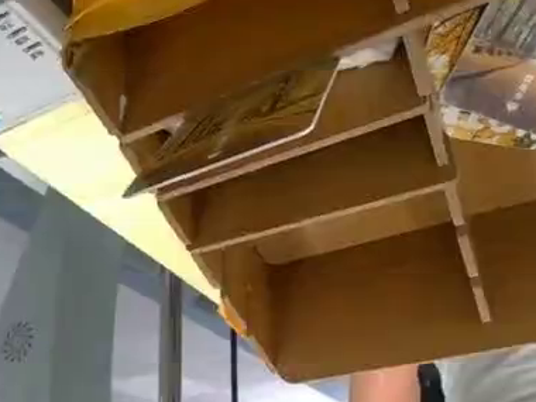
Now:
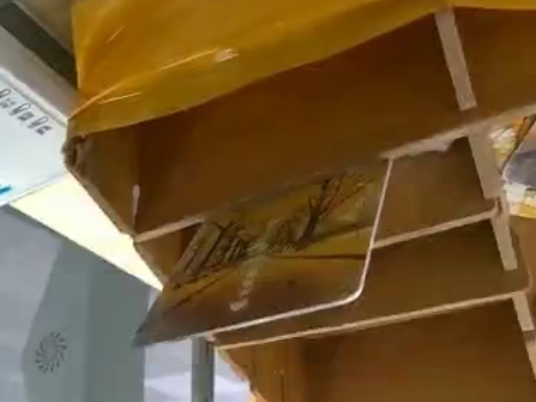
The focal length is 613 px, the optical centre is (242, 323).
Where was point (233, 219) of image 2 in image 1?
[207, 114]
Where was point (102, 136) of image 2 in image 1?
[95, 43]
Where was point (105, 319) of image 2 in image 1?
[73, 310]
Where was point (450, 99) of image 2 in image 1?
[388, 3]
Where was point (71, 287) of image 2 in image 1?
[38, 277]
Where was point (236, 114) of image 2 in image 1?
[210, 31]
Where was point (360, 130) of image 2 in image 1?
[315, 35]
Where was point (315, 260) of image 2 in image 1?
[277, 122]
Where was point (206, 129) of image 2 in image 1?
[184, 45]
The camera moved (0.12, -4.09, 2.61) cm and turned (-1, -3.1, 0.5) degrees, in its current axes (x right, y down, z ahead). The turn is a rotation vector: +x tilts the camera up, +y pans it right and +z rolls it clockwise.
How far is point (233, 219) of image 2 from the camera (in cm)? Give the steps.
In image 1: (207, 114)
Lens distortion: small
Without the rotation = (207, 114) rotated by (1, 3.1, -0.5) degrees = (238, 103)
Parallax in y = 103 - 219 = -116 px
Pixels from centre = 103 - 323 = -220 px
Depth = (focal length · move down - pixels from centre · move ahead) / parallax = (613 · (-4.09) - (-220) · 2.61) / (-116) = (-2507.17 - (-574.2)) / (-116) = -1932.97 / (-116) = 16.7 cm
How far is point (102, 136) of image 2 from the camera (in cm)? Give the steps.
In image 1: (95, 43)
Lens distortion: small
Without the rotation = (95, 43) rotated by (1, 3.1, -0.5) degrees = (126, 34)
Parallax in y = 34 - 136 = -102 px
Pixels from centre = 34 - 323 = -289 px
Depth = (focal length · move down - pixels from centre · move ahead) / parallax = (613 · (-4.09) - (-289) · 2.61) / (-102) = (-2507.17 - (-754.29)) / (-102) = -1752.88 / (-102) = 17.2 cm
